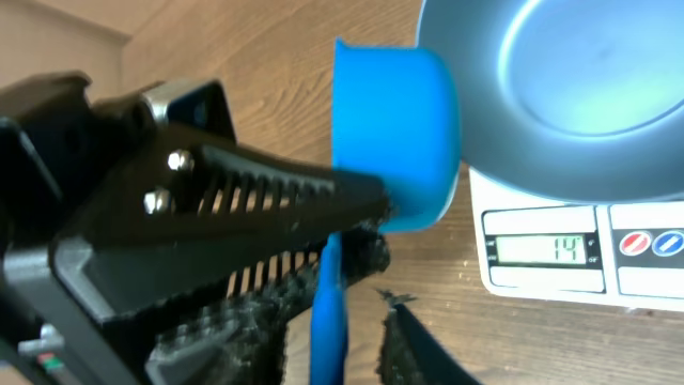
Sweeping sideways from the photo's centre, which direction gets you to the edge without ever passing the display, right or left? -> left
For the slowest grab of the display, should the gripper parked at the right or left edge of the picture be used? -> left
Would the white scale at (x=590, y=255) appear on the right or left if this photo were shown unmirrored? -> right
